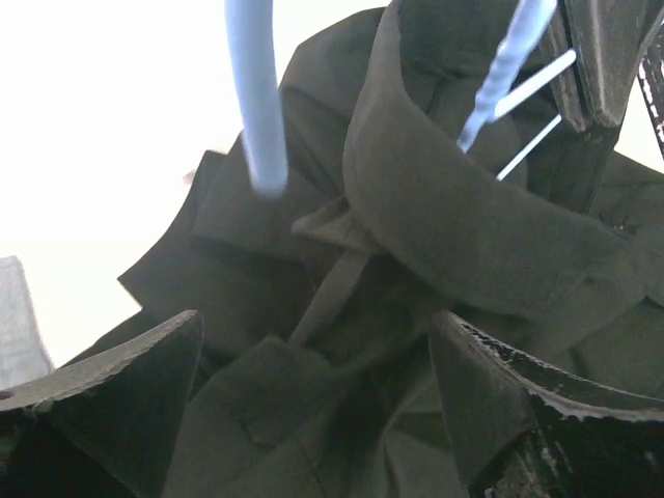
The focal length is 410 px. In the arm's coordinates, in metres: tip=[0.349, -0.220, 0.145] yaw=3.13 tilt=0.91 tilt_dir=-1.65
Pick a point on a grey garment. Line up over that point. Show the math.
Grey garment: pixel (24, 358)
Spot straight below the gripper: (314, 320)
Gap right in the image ≈ -0.172 m
Gap up in the image ≈ -0.032 m
Image right, in the arm's axes = (cos(yaw), sin(yaw)) = (cos(3.13), sin(3.13)) = (-1.000, 0.012)
Image up, in the arm's axes = (-sin(yaw), cos(yaw)) = (-0.012, -1.000)
Move = gap right × image right + gap up × image up = -0.172 × (-1.000, 0.012) + (-0.032) × (-0.012, -1.000) = (0.172, 0.030) m
New position = tip + move = (0.349, -0.220) + (0.172, 0.030) = (0.521, -0.190) m
Length of the move = √(0.172² + 0.030²) = 0.175 m
Lined up already (within 0.02 m)? 0.175 ≥ 0.02, so no
